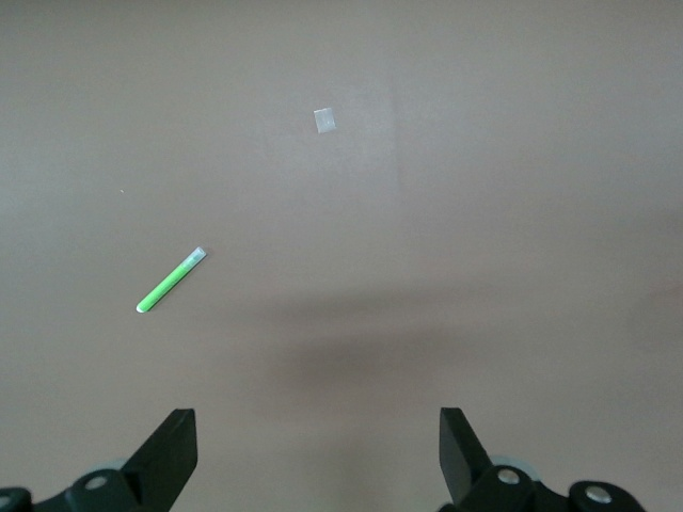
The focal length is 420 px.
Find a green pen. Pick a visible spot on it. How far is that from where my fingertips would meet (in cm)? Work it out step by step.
Where the fingertips would meet: at (318, 416), depth ≈ 16.4 cm
Green pen: at (155, 296), depth ≈ 59.3 cm
Ahead = object depth - fingertip depth = 59.3 - 16.4 = 42.9 cm
Right of the fingertips ≈ -26.3 cm
Down from the fingertips ≈ -1.1 cm
Total distance = sqrt(ahead^2 + right^2 + down^2) = sqrt(42.9^2 + (-26.3)^2 + (-1.1)^2) = 50.3 cm
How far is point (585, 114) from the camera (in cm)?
54.0
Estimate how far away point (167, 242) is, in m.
0.588
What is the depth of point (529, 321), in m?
0.582
